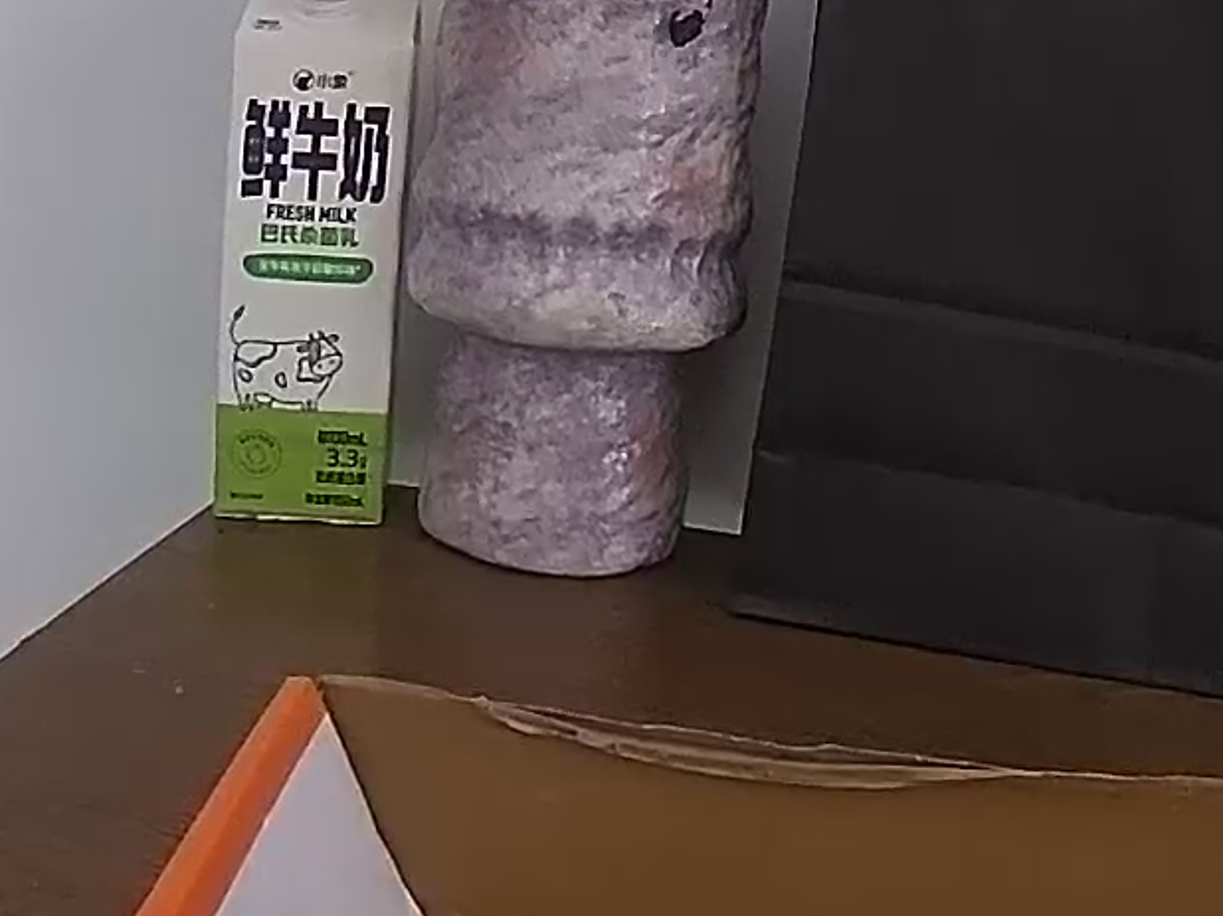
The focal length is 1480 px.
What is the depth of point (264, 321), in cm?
58.0
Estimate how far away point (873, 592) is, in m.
0.56
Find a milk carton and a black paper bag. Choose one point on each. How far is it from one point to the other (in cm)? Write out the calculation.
Milk carton: at (325, 52), depth ≈ 54.5 cm
Black paper bag: at (1148, 88), depth ≈ 48.6 cm
Offset in the image plane ≈ 30.7 cm
Depth offset = 54.5 - 48.6 = 5.9 cm
Total distance = √(offset in the image plane² + depth offset²) = √(30.7² + 5.9²) = 31.3 cm
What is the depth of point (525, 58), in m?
0.51
